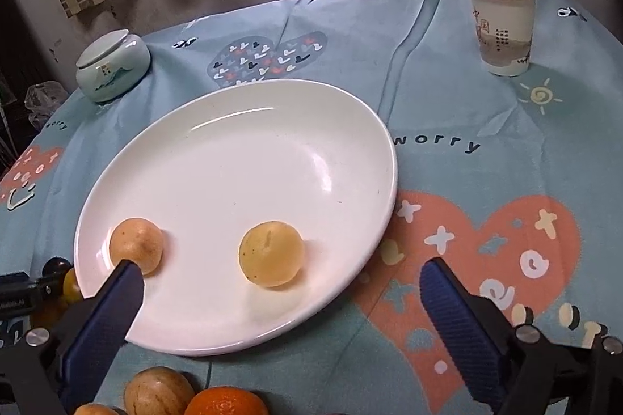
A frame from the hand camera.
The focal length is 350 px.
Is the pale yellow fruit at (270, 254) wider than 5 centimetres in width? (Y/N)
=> N
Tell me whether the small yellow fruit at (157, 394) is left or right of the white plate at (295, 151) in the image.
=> left
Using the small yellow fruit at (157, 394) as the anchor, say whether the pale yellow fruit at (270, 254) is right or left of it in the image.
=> right
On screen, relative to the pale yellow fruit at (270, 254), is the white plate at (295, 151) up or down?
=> up
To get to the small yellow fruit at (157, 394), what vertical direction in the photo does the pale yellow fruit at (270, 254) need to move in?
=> down
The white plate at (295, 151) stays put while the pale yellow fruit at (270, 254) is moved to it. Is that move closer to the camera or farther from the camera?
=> farther
